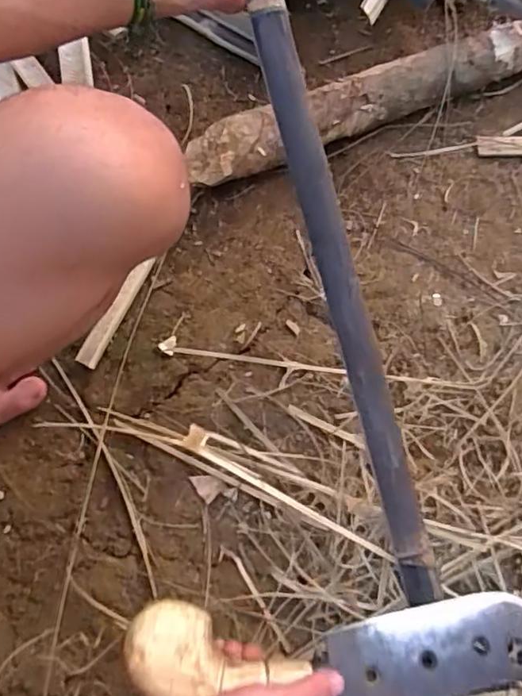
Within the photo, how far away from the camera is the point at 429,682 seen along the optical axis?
0.556 meters

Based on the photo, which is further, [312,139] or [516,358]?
[516,358]

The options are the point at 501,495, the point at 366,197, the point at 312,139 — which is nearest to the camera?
the point at 312,139

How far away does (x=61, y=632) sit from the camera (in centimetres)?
60.8

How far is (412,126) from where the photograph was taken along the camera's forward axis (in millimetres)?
686

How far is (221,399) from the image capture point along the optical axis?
0.638 metres

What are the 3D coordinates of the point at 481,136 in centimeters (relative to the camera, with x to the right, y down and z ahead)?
(26.6, -26.0, 69.7)

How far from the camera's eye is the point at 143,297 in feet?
2.156

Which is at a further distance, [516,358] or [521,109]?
[521,109]

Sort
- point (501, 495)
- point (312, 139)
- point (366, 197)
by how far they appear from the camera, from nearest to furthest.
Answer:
1. point (312, 139)
2. point (501, 495)
3. point (366, 197)

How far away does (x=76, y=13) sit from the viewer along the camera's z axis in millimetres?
403

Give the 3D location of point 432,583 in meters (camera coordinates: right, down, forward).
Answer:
(0.157, 0.208, 0.586)

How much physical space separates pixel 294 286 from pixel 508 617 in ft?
1.236

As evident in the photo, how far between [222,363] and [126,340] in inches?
4.23

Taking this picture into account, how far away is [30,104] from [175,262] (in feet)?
1.259

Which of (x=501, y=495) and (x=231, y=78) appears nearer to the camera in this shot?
(x=501, y=495)

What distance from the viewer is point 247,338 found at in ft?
2.143

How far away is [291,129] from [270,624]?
1.501 ft

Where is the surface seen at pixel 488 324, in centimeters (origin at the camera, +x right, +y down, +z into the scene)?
(24.7, -3.3, 65.7)

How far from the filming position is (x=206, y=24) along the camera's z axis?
0.693 metres

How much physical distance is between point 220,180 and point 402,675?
1.636 feet

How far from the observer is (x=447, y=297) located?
66.4 cm

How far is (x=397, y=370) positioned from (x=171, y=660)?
1.110ft
